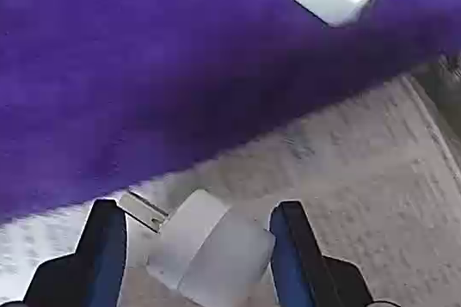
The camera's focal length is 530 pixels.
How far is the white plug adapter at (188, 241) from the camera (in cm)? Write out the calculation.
Physical size ~ 2.1 cm
Opposite edges: (164, 284), (215, 197)
Size in the image = sqrt((215 - 164)**2 + (284 - 197)**2) = 101 px
Depth = focal length * physical size / size in the image = 530 * 2.1 / 101 = 11.0 cm
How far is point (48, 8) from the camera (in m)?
0.199
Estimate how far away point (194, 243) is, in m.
0.101
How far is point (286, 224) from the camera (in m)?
0.103
